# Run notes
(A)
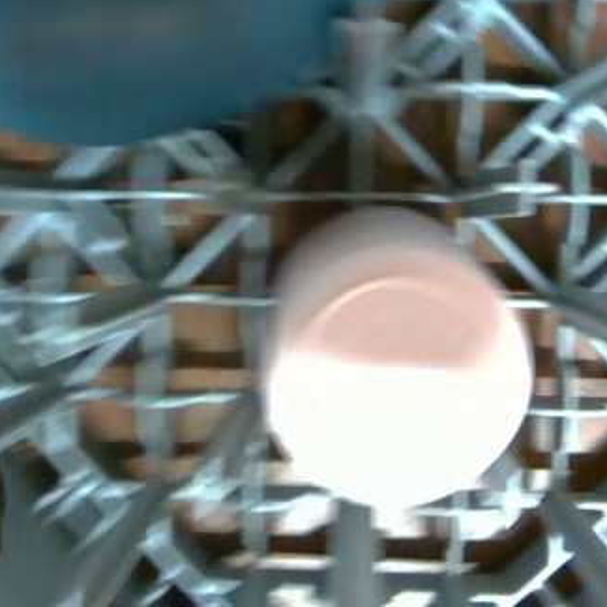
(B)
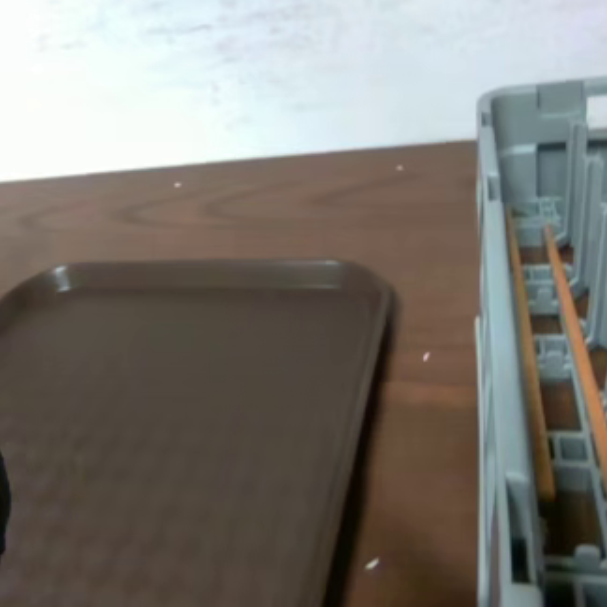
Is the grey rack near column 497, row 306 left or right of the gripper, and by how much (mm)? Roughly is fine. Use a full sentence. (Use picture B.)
The lateral offset of the grey rack near column 497, row 306 from the gripper fingertips is 65 mm to the right.
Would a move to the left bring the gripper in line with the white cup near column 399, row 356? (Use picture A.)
No.
